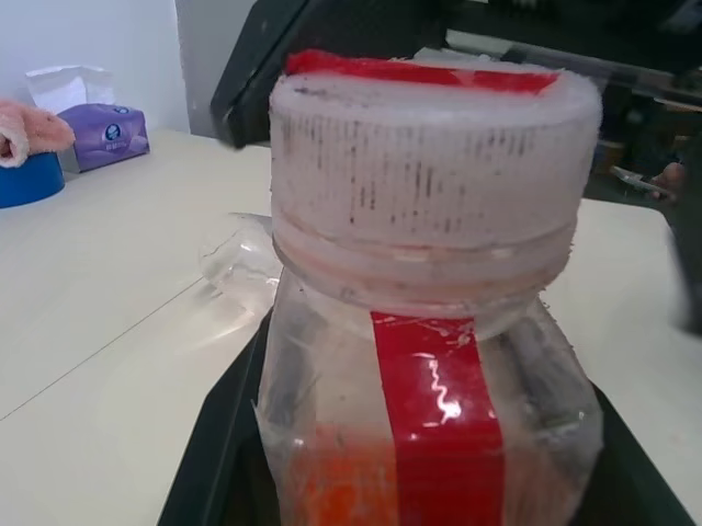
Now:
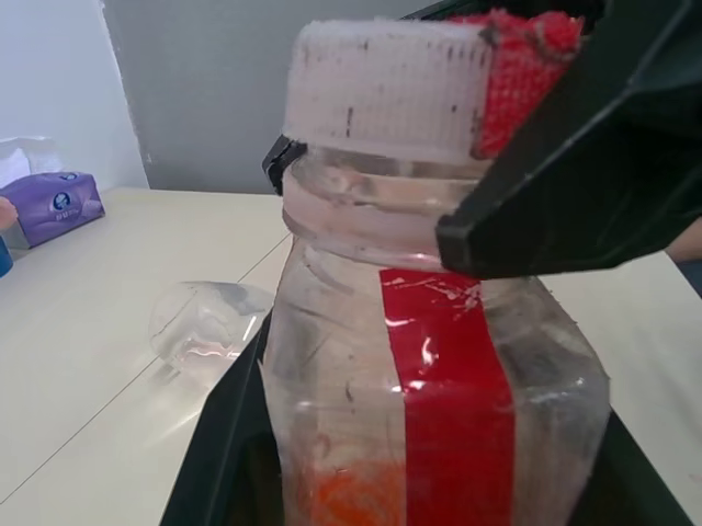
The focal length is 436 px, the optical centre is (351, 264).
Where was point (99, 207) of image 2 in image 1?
[145, 144]
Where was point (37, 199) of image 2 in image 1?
[91, 127]
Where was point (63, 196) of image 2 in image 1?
[114, 128]
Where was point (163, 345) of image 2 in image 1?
[210, 268]
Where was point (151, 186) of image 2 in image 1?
[192, 132]
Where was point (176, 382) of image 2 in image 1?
[215, 303]
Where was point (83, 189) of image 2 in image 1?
[133, 124]
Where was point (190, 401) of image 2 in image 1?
[230, 317]
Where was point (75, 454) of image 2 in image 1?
[125, 348]
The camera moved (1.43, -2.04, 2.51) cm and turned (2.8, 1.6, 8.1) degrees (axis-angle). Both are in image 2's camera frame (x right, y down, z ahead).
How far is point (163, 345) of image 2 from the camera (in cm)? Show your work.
In image 1: (210, 268)
Lens distortion: small
With the camera's turn undone = (210, 268) rotated by (-2.8, -1.6, -8.1) degrees = (200, 310)
Parallax in x = 200 - 163 = 37 px
Pixels from centre = 200 - 351 = -151 px
Depth = (focal length * move right - pixels from centre * move ahead) / parallax = (436 * 1.43 - (-151) * 2.51) / 37 = (623.48 - (-379.01)) / 37 = 1002.49 / 37 = 27.1 cm
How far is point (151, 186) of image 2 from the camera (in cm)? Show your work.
In image 1: (192, 132)
Lens distortion: small
With the camera's turn undone = (192, 132) rotated by (-2.8, -1.6, -8.1) degrees = (165, 178)
Parallax in x = 165 - 151 = 14 px
Pixels from centre = 165 - 351 = -186 px
Depth = (focal length * move right - pixels from centre * move ahead) / parallax = (436 * 1.43 - (-186) * 2.51) / 14 = (623.48 - (-466.86)) / 14 = 1090.34 / 14 = 77.9 cm
